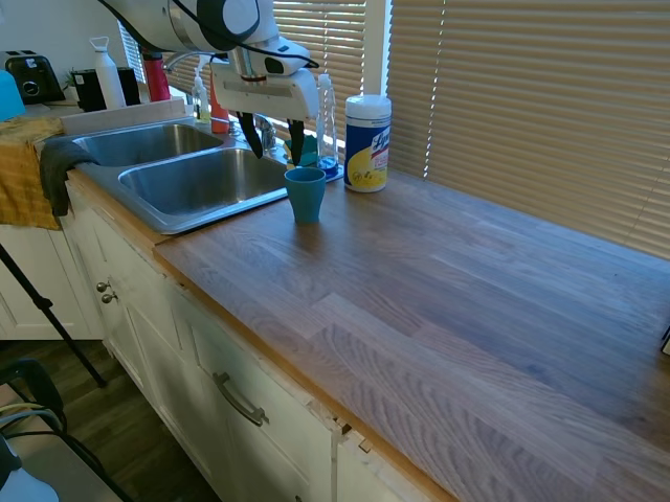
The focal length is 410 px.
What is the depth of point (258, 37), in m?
0.61
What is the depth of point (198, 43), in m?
0.55
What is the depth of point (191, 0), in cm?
51.2
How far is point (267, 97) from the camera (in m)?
0.69
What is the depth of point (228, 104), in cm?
74.5
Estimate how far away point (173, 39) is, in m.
0.56
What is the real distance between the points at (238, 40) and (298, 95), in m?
0.13
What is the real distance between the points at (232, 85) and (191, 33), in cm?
18.0
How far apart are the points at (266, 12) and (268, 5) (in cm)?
0.9
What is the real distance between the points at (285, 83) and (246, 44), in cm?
7.8
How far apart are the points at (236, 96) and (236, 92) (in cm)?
0.8
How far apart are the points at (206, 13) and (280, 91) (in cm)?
18.2
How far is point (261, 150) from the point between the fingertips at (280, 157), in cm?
4.2
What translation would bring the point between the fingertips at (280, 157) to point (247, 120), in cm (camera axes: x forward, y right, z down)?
-3.8, -5.5, -5.9
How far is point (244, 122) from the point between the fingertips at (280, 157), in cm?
9.0
